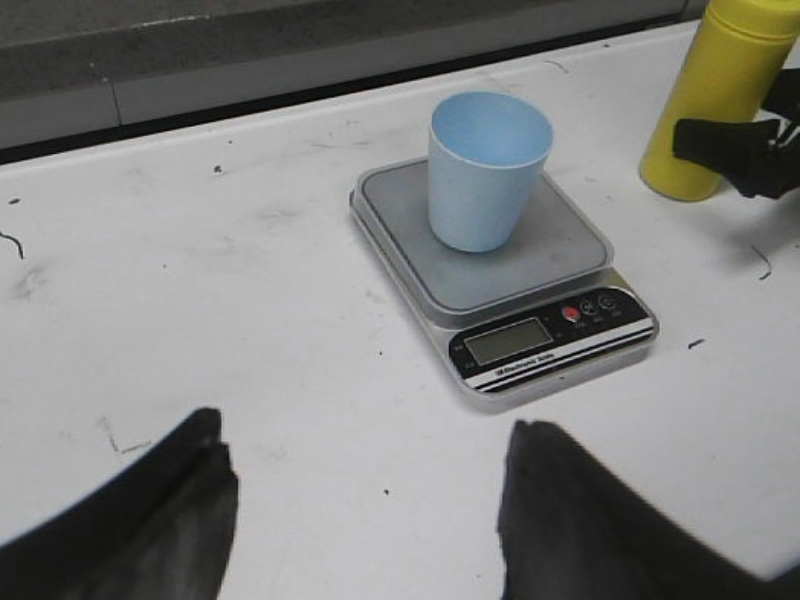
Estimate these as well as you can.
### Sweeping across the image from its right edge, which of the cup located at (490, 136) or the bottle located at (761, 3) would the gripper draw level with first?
The bottle.

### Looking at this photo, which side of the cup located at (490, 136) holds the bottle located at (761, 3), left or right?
Right.

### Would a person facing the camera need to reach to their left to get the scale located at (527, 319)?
Yes.

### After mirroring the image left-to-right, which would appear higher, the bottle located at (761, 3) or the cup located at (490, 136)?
The bottle.

